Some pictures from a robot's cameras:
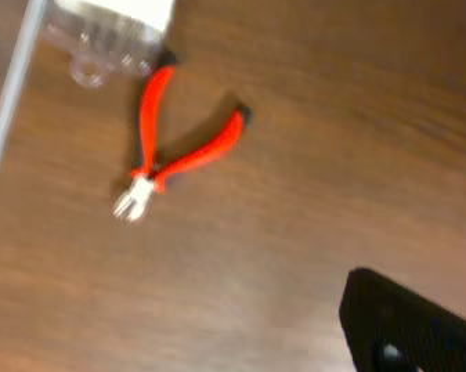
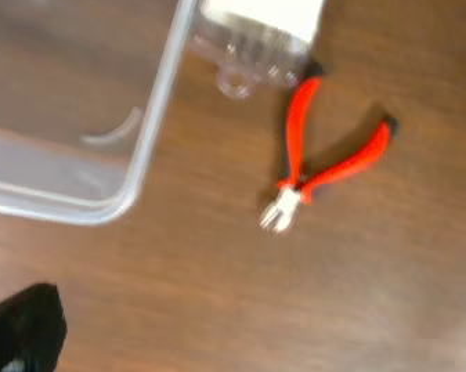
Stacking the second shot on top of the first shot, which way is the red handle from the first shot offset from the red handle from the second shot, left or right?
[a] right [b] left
b
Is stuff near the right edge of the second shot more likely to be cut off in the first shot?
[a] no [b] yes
a
